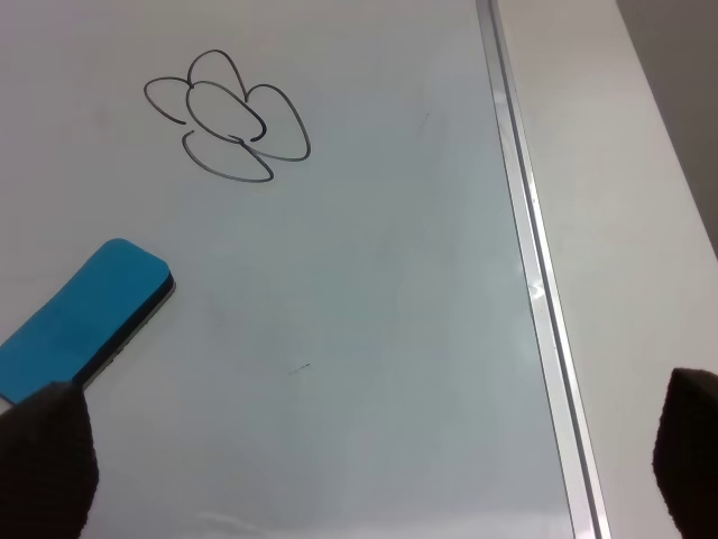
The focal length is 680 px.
Which has the larger depth value, the whiteboard @ (x=394, y=336) or the looped notes @ (x=230, y=118)? Use a full sentence.
=> Comparing the whiteboard @ (x=394, y=336) with the looped notes @ (x=230, y=118), the object at greater depth is the looped notes.
Tell me whether the eraser @ (x=85, y=327) is closer to the camera than the spot at (x=190, y=203). (yes/no)
=> yes
Which is nearest the camera out of the spot at (x=210, y=523) and the spot at (x=305, y=63)? Use a full sentence.
=> Of the spot at (x=210, y=523) and the spot at (x=305, y=63), the shallower in depth is the spot at (x=210, y=523).
Between the spot at (x=107, y=91) and the spot at (x=10, y=361), which is nearer the lens? Use a full sentence.
=> In the comparison between the spot at (x=10, y=361) and the spot at (x=107, y=91), the closer to the camera is the spot at (x=10, y=361).
What's the distance from my viewpoint to the spot at (x=434, y=239) in centimeters? Use a full sentence.
=> The spot at (x=434, y=239) sits 47.6 cm from the camera.
depth of the spot at (x=51, y=462)
In centimeters, please. Use a full sentence.
=> The camera's distance to the spot at (x=51, y=462) comes out to 10.4 cm.
What's the 3D distance the spot at (x=107, y=91) to the looped notes @ (x=230, y=118) in centimeters? Use a full sentence.
=> Measured point to point, the spot at (x=107, y=91) and the looped notes @ (x=230, y=118) are 10.6 cm apart.
